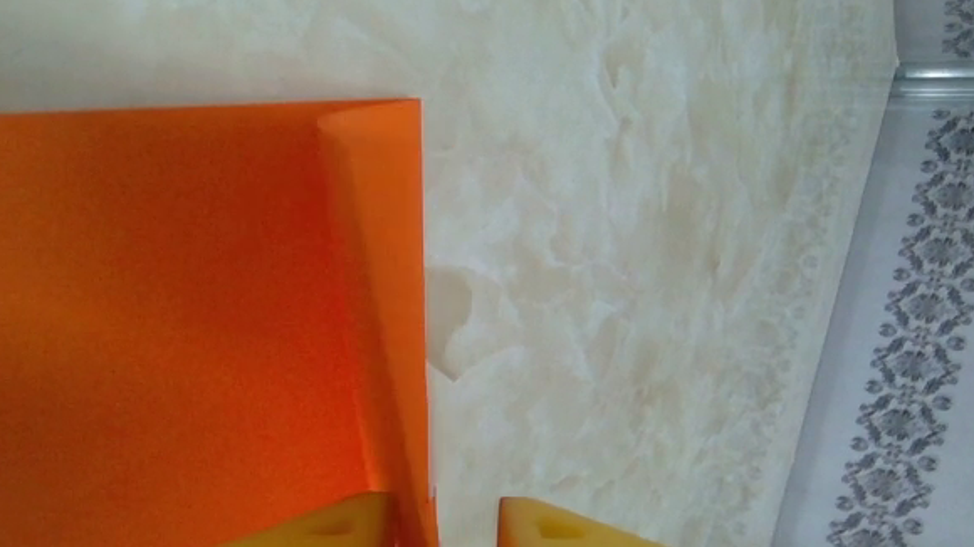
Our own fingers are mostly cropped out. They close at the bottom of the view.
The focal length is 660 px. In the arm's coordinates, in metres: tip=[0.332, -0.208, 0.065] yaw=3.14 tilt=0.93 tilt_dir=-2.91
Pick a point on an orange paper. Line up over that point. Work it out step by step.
Orange paper: at (170, 339)
Spot straight below the gripper: (251, 434)
Gap right in the image ≈ -0.012 m
Gap up in the image ≈ 0.021 m
Image right, in the arm's axes = (cos(yaw), sin(yaw)) = (cos(3.14), sin(3.14)) = (-1.000, 0.002)
Image up, in the arm's axes = (-sin(yaw), cos(yaw)) = (-0.002, -1.000)
Move = gap right · image right + gap up · image up = -0.012 · (-1.000, 0.002) + 0.021 · (-0.002, -1.000) = (0.012, -0.021) m
New position = tip + move = (0.332, -0.208) + (0.012, -0.021) = (0.344, -0.229) m
Length of the move = √(0.012² + (-0.021)²) = 0.024 m
Lined up before moving (within 0.02 m)? 0.024 ≥ 0.02, so no
